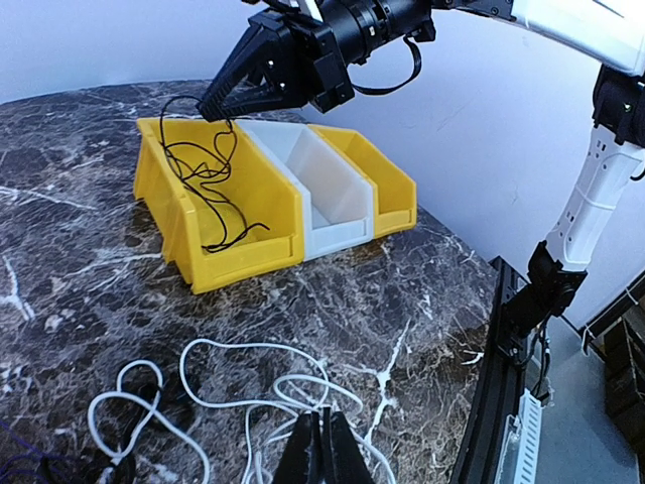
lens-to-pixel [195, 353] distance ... 24.7 cm
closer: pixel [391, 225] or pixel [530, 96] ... pixel [391, 225]
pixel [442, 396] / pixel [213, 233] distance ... 29.6 cm
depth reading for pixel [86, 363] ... 19.7 cm
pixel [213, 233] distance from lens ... 34.6 cm
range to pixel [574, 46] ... 22.0 cm
